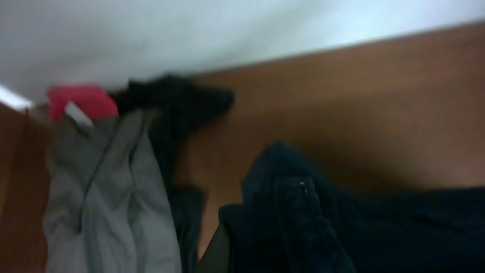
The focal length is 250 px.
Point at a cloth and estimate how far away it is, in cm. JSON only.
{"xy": [110, 228], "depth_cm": 42.7}
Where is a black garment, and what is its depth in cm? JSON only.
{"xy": [191, 103], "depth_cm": 58.0}
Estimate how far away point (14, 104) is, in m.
0.656
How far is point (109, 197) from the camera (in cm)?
45.4
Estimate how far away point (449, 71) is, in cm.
56.9
